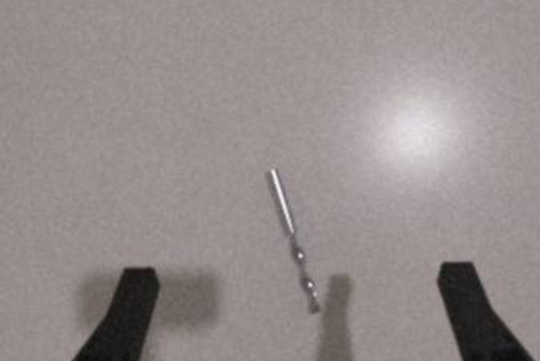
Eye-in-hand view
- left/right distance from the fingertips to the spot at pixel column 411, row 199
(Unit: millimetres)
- 68 millimetres to the right
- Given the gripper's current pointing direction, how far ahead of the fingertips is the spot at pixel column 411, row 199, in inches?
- 3.9 inches
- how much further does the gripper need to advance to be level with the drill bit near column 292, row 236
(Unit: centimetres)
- 8.4 centimetres
